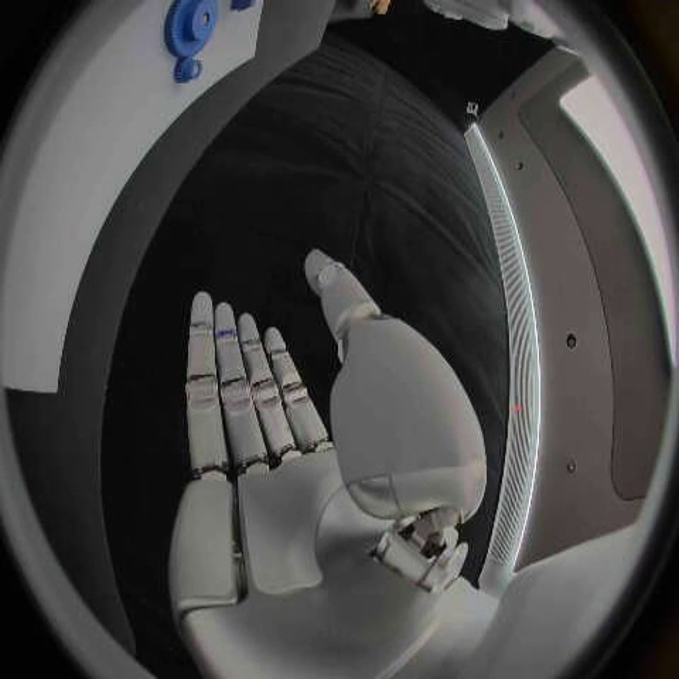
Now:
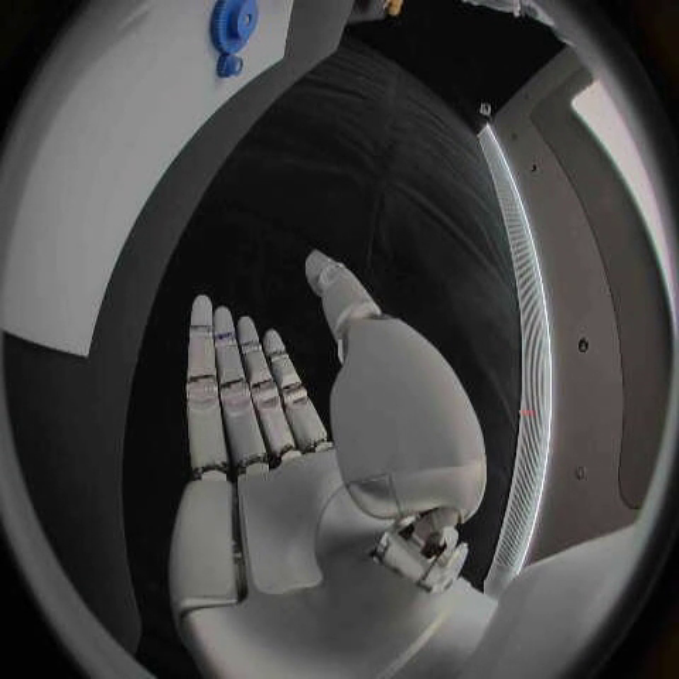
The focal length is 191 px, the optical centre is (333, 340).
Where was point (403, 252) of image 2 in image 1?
[389, 254]
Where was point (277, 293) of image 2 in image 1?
[259, 300]
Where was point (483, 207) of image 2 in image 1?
[470, 206]
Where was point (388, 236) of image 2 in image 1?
[373, 238]
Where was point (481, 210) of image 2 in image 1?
[468, 209]
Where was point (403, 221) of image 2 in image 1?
[389, 222]
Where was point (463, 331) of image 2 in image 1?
[451, 332]
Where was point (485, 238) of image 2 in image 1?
[473, 237]
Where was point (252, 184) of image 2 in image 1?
[233, 187]
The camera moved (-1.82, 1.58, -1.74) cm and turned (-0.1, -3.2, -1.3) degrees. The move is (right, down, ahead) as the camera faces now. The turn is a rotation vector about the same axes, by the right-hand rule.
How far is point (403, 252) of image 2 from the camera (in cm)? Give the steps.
Match in image 1: (389, 254)
Lens distortion: too large to triangulate
Depth by eye: about 76.0 cm
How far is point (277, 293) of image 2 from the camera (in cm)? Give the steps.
Match in image 1: (259, 300)
Lens distortion: too large to triangulate
Depth by eye: about 58.2 cm
